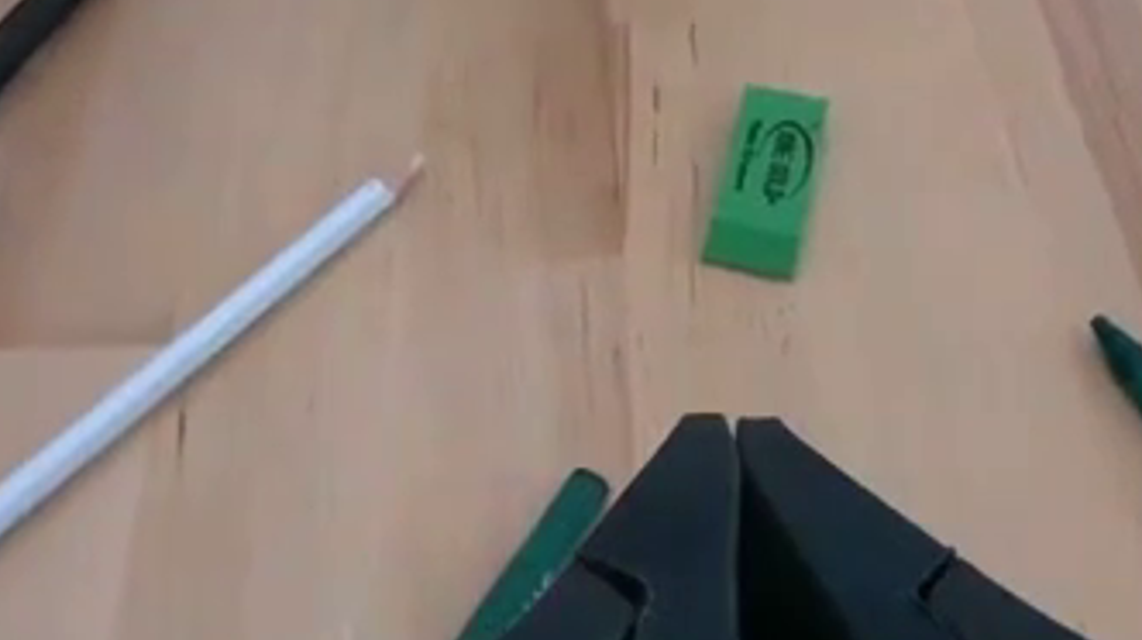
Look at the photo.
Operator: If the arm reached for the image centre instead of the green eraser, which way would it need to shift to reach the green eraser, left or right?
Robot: Right
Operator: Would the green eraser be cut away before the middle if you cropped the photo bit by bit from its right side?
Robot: Yes
